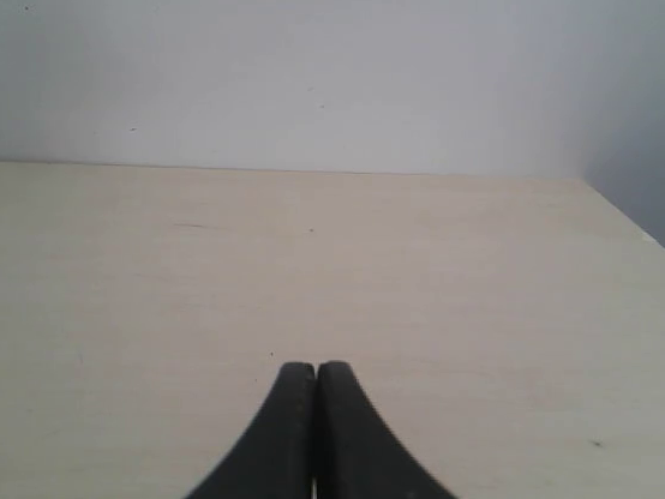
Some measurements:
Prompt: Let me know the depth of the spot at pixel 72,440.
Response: 34.3 cm, roughly.

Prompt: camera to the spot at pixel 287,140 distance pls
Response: It's about 70.3 cm away.

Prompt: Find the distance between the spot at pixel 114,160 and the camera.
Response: Approximately 69.7 cm.

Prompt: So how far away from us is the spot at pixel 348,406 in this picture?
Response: 9.7 cm.

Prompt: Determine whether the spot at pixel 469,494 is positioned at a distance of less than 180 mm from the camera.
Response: no

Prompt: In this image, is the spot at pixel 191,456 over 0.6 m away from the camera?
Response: no

